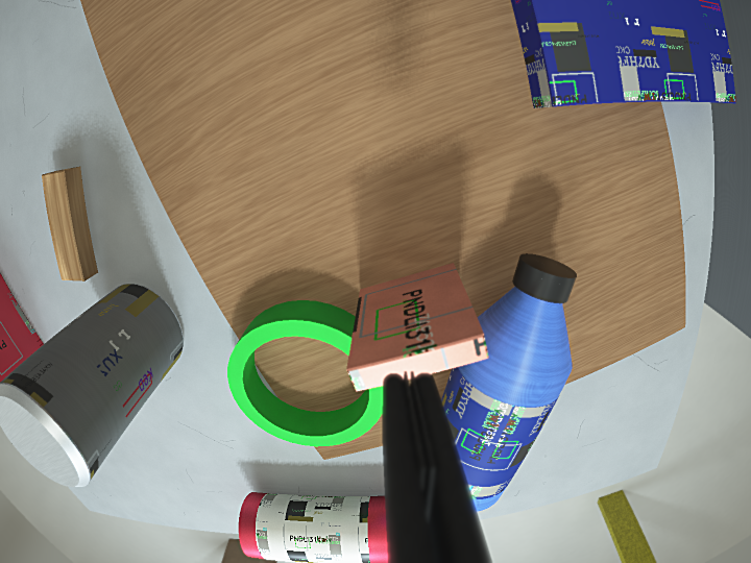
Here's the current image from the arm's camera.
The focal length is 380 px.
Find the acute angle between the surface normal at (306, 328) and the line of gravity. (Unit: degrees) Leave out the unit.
0

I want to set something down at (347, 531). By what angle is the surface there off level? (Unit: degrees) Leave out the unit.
59

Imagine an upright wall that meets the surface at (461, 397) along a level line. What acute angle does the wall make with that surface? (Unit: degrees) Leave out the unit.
27

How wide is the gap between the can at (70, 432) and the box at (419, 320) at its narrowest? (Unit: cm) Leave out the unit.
12.0

